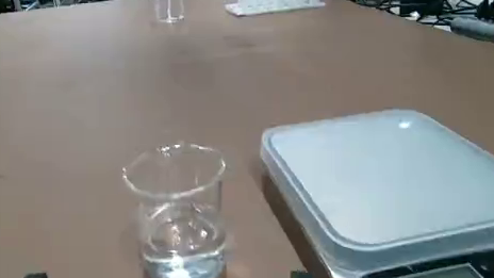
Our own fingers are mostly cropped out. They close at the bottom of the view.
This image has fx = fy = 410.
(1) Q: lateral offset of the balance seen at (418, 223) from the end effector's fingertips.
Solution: right by 13.2 cm
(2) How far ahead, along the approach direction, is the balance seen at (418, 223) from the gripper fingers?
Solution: 7.3 cm
